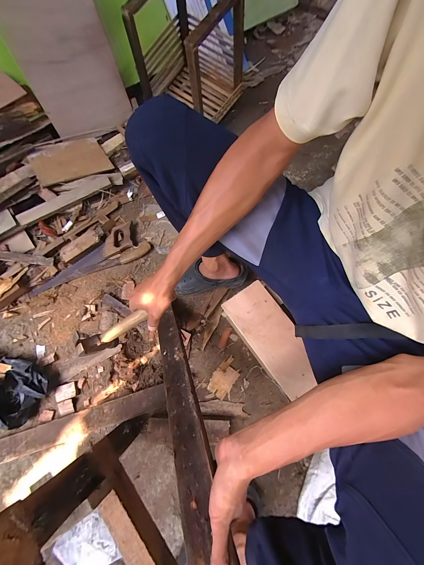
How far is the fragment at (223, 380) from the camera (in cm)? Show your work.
Edges: (233, 357), (213, 394)
Real span ≈ 13.6 cm
Span in pixels = sqrt((233 - 213)^2 + (394 - 357)^2) = 42 px
Focal length ≈ 230 px
Distance from the camera = focal length * real span / span in pixels = 230 * 13.6 / 42 = 74.5 cm
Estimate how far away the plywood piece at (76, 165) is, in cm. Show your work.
Edges: (32, 170), (104, 152)
Real span ≈ 29.0 cm
Span in pixels = sqrt((104 - 32)^2 + (170 - 152)^2) = 74 px
Distance from the camera = focal length * real span / span in pixels = 230 * 29.0 / 74 = 90.1 cm
